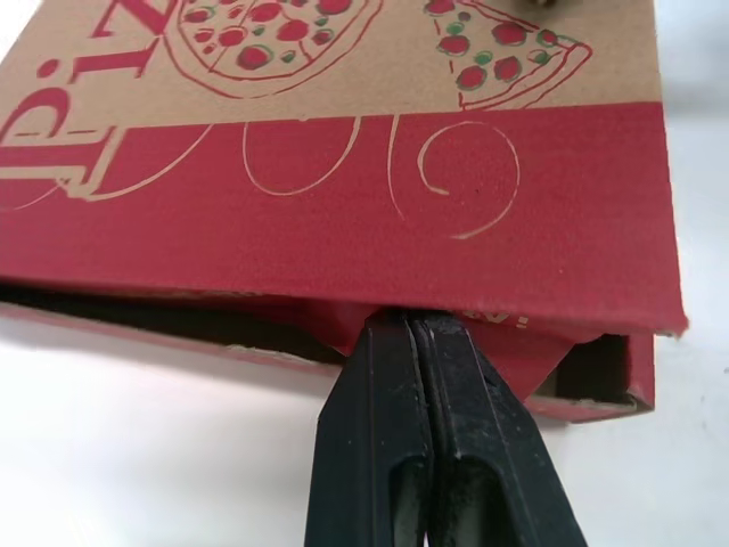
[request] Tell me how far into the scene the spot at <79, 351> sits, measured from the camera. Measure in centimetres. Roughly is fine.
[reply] Roughly 17 centimetres from the viewpoint.
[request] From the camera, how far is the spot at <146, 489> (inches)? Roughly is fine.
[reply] Roughly 6 inches from the viewpoint.
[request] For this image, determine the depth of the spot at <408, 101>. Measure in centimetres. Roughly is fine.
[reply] 11 centimetres or so.
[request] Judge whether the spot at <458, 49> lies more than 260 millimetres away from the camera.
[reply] no
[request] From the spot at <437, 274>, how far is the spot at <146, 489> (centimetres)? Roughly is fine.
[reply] approx 13 centimetres
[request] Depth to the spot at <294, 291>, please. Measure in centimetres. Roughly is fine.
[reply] 9 centimetres.
